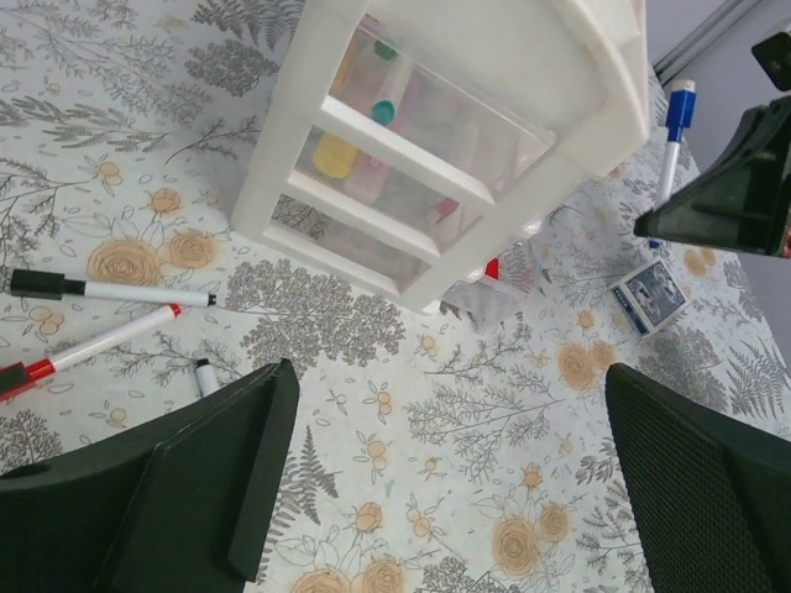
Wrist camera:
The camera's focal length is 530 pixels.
Are the gripper's fingertips right or left of the red-capped white marker at (72, 358) from this viewpoint?
Right.

Looking at this photo, which direction (right or left) should the gripper shift to avoid the black-capped white marker at (108, 292)?
Right.

Does 20 cm of forward motion overshoot the red-capped white marker at (72, 358), in terms of where the gripper's fingertips end up?
Yes.

